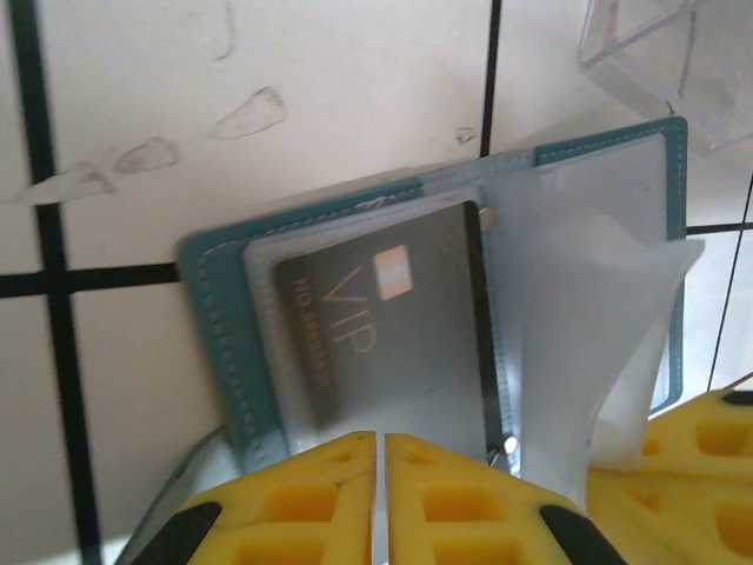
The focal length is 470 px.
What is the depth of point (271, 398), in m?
0.098
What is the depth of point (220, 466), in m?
0.099
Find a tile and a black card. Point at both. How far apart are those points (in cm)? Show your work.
Tile: at (331, 93), depth ≈ 9.8 cm
Black card: at (385, 306), depth ≈ 10.8 cm
Offset in the image plane ≈ 4.7 cm
Depth offset = 10.8 − 9.8 = 1.0 cm
Distance = √(offset in the image plane² + depth offset²) = √(4.7² + 1.0²) = 4.8 cm
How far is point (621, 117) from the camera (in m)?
0.160
